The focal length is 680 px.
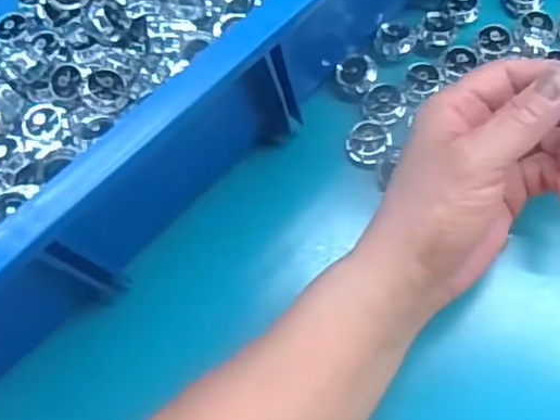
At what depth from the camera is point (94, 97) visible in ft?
1.24

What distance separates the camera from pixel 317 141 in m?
0.40

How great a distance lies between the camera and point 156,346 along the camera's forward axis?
395mm

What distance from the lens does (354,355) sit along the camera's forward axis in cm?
28.9

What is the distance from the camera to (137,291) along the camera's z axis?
0.39 metres

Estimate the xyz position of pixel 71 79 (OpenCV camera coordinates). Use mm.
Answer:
(-114, -73, 389)

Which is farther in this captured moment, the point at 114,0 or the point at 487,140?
the point at 114,0

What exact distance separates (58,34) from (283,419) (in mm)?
257

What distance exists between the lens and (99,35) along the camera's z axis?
0.40 metres

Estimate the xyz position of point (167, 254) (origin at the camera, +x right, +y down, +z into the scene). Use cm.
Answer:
(-6.1, 2.4, 39.1)

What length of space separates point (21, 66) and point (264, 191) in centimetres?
15.1

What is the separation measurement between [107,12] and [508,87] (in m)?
0.23

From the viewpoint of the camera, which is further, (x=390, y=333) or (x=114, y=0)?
(x=114, y=0)

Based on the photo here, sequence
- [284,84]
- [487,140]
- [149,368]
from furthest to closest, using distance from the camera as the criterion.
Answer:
[149,368], [284,84], [487,140]

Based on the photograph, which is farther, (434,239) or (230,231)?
(230,231)

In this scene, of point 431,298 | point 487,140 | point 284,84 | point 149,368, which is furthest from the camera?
point 149,368

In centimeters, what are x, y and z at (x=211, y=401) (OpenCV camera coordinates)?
(-2.8, 7.9, 30.2)

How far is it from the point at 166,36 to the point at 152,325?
0.521ft

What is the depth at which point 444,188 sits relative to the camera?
27.7 centimetres

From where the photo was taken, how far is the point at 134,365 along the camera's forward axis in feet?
1.28

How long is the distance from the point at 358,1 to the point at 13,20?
20.9 centimetres

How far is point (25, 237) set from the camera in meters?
0.28

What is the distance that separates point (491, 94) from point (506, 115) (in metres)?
0.03
